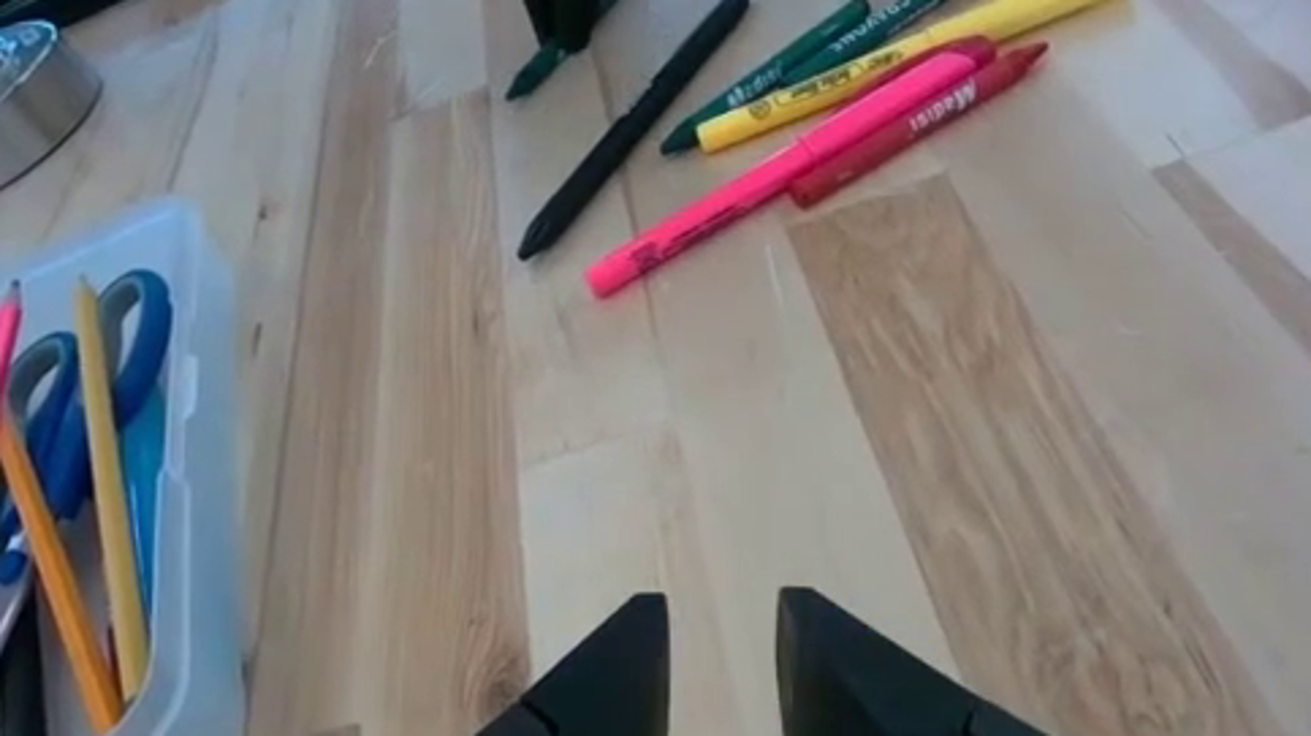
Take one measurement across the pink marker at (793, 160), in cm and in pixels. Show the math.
Physical span ≈ 13.8 cm
Endpoints: (589, 288), (988, 40)
Apparent span = √((988 - 589)² + (288 - 40)²) = 470 px
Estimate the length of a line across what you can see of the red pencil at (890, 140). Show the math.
Physical span ≈ 8.7 cm
Endpoints: (793, 199), (1046, 46)
Apparent span = √((1046 - 793)² + (199 - 46)²) = 296 px
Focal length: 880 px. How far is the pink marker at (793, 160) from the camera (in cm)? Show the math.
Depth = focal length × physical span / apparent span = 880 × 13.8 / 470 = 25.8 cm
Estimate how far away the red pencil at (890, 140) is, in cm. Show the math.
Depth = focal length × physical span / apparent span = 880 × 8.7 / 296 = 25.9 cm
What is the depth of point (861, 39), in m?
0.284
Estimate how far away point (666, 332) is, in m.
0.244
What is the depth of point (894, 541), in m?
0.188
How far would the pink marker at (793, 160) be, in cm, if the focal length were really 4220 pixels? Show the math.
Depth = focal length × physical span / apparent span = 4220 × 13.8 / 470 = 123.9 cm
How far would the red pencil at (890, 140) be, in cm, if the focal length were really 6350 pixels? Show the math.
Depth = focal length × physical span / apparent span = 6350 × 8.7 / 296 = 186.6 cm
